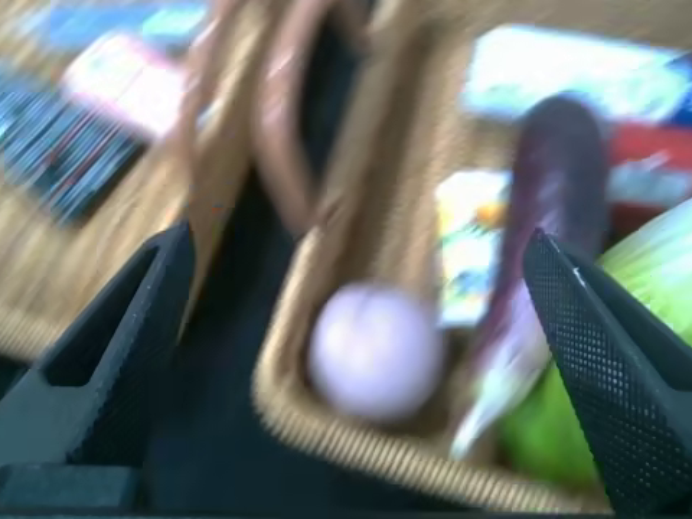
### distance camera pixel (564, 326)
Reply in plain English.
The camera is separated from pixel (564, 326) by 111 mm.

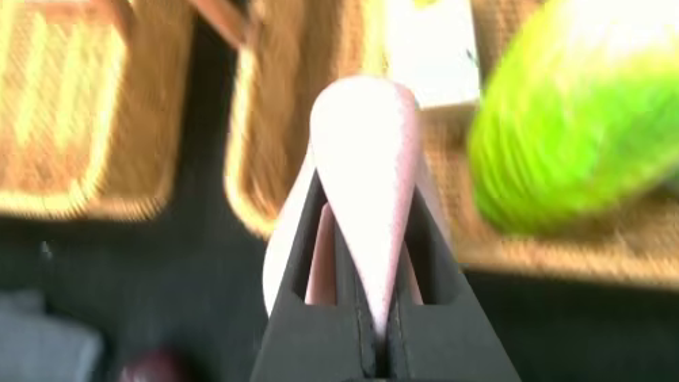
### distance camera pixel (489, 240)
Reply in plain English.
The camera is separated from pixel (489, 240) by 238 mm.

